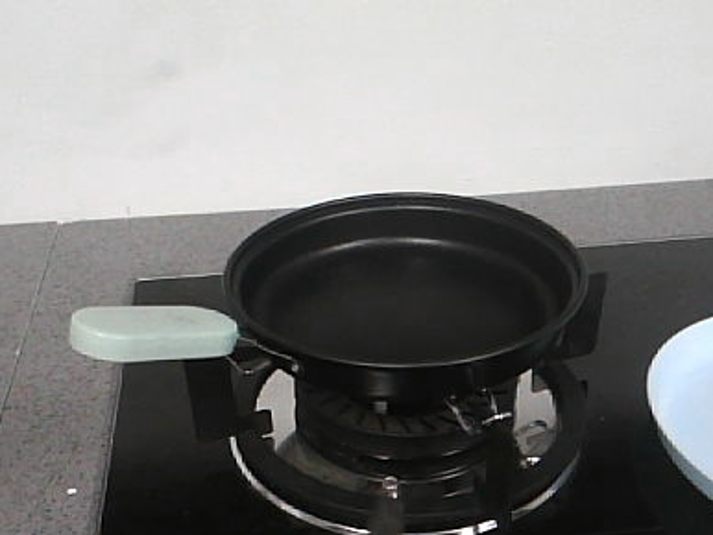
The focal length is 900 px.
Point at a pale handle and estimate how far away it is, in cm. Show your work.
Location: (139, 332)
Edges: (69, 334), (237, 334)
Span in pixels = 237 - 69 = 168 px
Actual span ≈ 6.1 cm
Distance = focal length · actual span / span in pixels = 900 · 6.1 / 168 = 32.7 cm
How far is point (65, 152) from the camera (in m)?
0.63
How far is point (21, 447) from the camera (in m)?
0.46
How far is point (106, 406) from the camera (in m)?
0.48
